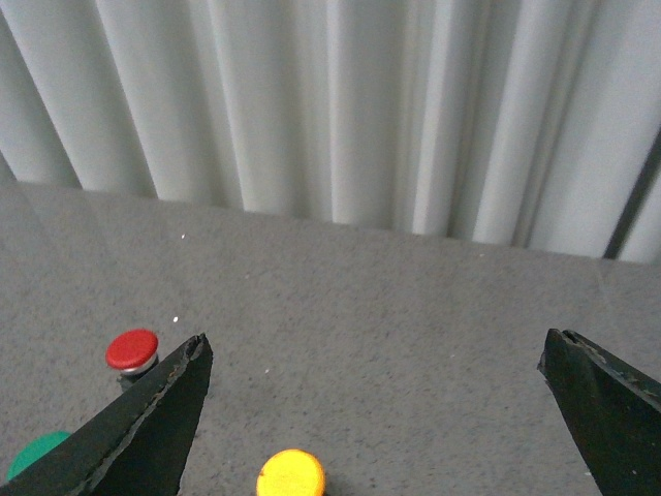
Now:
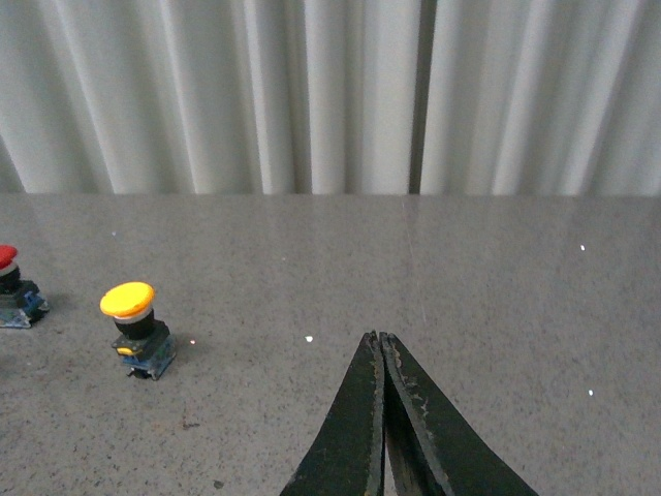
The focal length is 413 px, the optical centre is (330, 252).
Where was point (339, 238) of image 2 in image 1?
[521, 330]
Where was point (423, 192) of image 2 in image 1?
[626, 259]
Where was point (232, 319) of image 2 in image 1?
[397, 463]
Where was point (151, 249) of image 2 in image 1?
[290, 311]
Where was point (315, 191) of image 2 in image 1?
[478, 238]
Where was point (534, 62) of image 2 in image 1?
out of view
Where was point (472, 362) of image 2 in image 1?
out of view
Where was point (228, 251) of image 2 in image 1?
[381, 331]
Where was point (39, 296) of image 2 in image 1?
hidden
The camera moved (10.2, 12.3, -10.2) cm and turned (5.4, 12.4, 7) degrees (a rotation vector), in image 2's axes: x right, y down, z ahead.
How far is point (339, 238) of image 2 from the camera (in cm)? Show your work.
Match in image 1: (521, 330)
Lens distortion: small
Corrected for the turn = (521, 330) rotated by (-5.4, -12.4, -7) degrees = (433, 346)
Parallax in y = 346 - 238 = 108 px
Pixels from centre = 346 - 252 = 94 px
Depth = (focal length * move down - pixels from centre * move ahead) / parallax = (413 * 12.3 - 94 * (-10.2)) / 108 = (5079.9 - (-958.8)) / 108 = 6038.7 / 108 = 55.9 cm
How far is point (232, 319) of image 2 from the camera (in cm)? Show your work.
Match in image 1: (397, 463)
Lens distortion: small
Corrected for the turn = (397, 463) rotated by (-5.4, -12.4, -7) degrees = (337, 505)
Parallax in y = 505 - 319 = 186 px
Pixels from centre = 505 - 252 = 253 px
Depth = (focal length * move down - pixels from centre * move ahead) / parallax = (413 * 12.3 - 253 * (-10.2)) / 186 = (5079.9 - (-2580.6)) / 186 = 7660.5 / 186 = 41.2 cm
